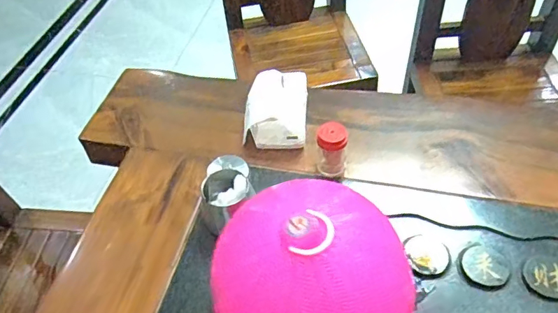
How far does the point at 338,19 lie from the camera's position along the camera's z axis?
1567 millimetres

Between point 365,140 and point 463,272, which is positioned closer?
point 463,272

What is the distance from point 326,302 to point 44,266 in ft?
2.965

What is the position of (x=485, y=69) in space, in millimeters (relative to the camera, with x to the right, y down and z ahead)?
(595, -251, 1352)

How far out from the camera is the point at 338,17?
157.5 cm

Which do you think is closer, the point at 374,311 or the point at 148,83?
the point at 374,311

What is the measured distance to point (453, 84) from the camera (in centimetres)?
136.3

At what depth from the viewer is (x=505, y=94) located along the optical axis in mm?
1320

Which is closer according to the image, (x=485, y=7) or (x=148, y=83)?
(x=148, y=83)

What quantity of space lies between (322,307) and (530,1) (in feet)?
3.724

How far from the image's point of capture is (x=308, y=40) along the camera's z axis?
4.975 ft

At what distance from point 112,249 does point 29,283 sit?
0.522 metres

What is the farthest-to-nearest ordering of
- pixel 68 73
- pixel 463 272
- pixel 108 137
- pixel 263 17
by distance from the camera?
pixel 68 73 > pixel 263 17 > pixel 108 137 > pixel 463 272

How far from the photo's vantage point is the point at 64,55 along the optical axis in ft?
7.093

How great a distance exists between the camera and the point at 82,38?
2.235 m

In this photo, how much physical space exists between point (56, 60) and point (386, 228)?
202.6 centimetres

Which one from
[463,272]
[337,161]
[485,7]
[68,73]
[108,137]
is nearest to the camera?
[463,272]

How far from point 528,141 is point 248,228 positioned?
0.549 metres

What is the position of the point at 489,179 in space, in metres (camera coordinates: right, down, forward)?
(0.347, 0.038, 0.775)

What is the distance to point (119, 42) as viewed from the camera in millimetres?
2234

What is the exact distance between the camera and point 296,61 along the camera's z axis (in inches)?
57.99

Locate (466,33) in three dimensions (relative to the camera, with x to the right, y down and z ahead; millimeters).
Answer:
(533, -352, 1337)

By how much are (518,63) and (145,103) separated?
1.049 metres
